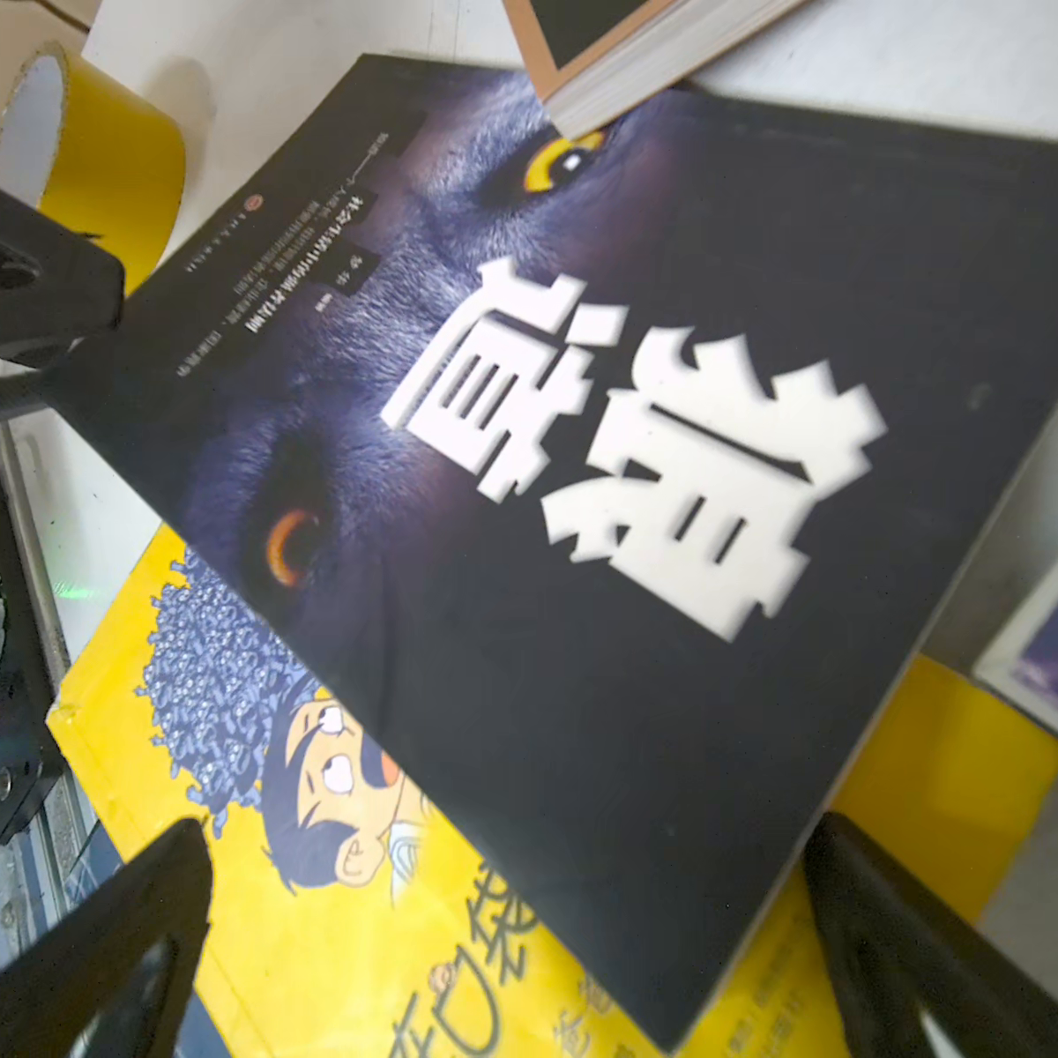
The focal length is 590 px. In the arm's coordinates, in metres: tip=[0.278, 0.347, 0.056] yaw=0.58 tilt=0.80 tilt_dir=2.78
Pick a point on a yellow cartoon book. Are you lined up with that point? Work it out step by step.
Yellow cartoon book: pixel (377, 945)
Spot straight below the gripper: (518, 843)
Gap right in the image ~ -0.037 m
Gap up in the image ~ -0.028 m
Image right, in the arm's axes = (cos(yaw), sin(yaw)) = (cos(0.58), sin(0.58)) = (0.836, 0.548)
Image up, in the arm's axes = (-sin(yaw), cos(yaw)) = (-0.548, 0.836)
Move = gap right * image right + gap up * image up = -0.037 * (0.836, 0.548) + (-0.028) * (-0.548, 0.836) = (-0.016, -0.044) m
Goal = tip + move = (0.278, 0.347) + (-0.016, -0.044) = (0.262, 0.303) m
Distance to move = sqrt((-0.016)**2 + (-0.044)**2) = 0.047 m
Lined up (within 0.02 m)? 0.047 >= 0.02, so no
